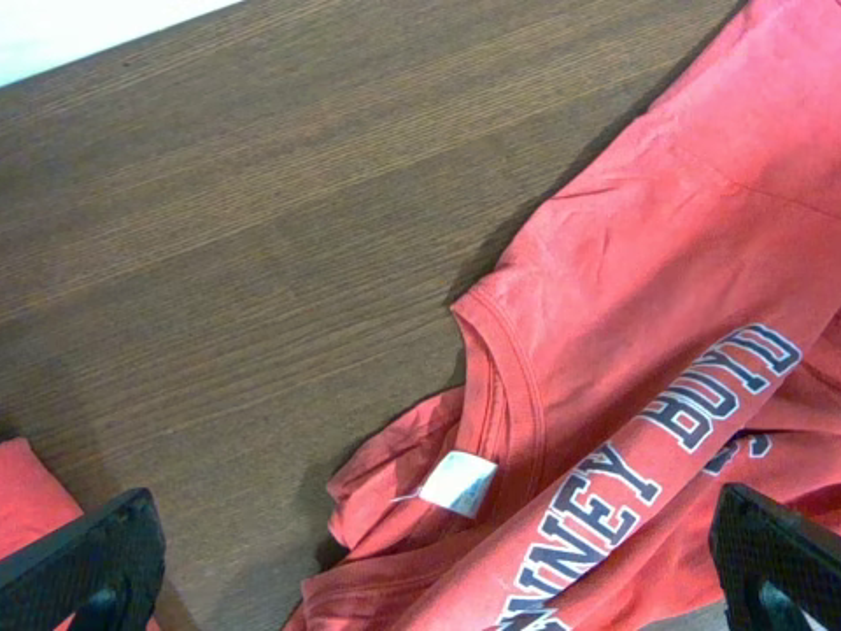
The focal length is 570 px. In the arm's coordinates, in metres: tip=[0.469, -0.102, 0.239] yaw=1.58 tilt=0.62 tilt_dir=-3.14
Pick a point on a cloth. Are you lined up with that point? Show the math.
Cloth: pixel (722, 339)
Spot straight below the gripper: (436, 442)
Gap right in the image ≈ 0.161 m
Gap up in the image ≈ 0.059 m
Image right, in the arm's axes = (cos(yaw), sin(yaw)) = (cos(1.58), sin(1.58)) = (-0.009, 1.000)
Image up, in the arm's axes = (-sin(yaw), cos(yaw)) = (-1.000, -0.009)
Move = gap right * image right + gap up * image up = 0.161 * (-0.009, 1.000) + 0.059 * (-1.000, -0.009) = (-0.060, 0.160) m
Goal = tip + move = (0.469, -0.102) + (-0.060, 0.160) = (0.409, 0.058) m
Distance to move = sqrt((-0.060)^2 + 0.160^2) = 0.171 m
Lined up (within 0.02 m)? 0.171 >= 0.02, so no
